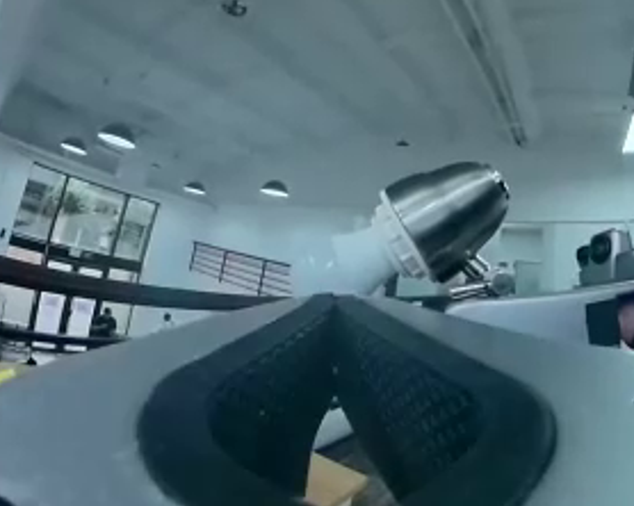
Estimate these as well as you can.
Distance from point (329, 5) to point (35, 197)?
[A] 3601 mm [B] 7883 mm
[B]
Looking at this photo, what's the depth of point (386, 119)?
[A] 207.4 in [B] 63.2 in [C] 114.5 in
[A]
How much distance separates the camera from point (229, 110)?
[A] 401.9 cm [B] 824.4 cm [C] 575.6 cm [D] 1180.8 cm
[C]
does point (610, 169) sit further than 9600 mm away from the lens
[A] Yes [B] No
[B]
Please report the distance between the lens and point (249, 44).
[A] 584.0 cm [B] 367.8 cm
[B]
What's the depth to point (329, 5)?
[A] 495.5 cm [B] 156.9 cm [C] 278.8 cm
[C]
